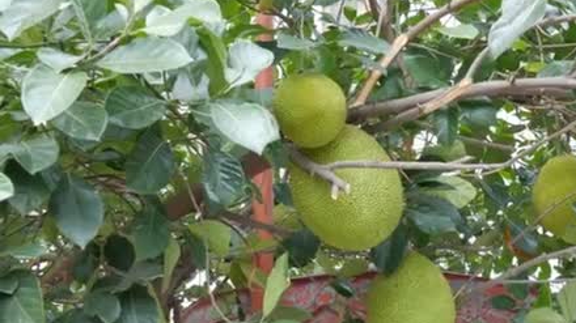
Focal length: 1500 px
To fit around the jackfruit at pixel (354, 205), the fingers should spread 0.8 feet.
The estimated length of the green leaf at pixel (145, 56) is 0.5 feet.
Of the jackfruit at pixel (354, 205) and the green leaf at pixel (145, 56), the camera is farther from the jackfruit.
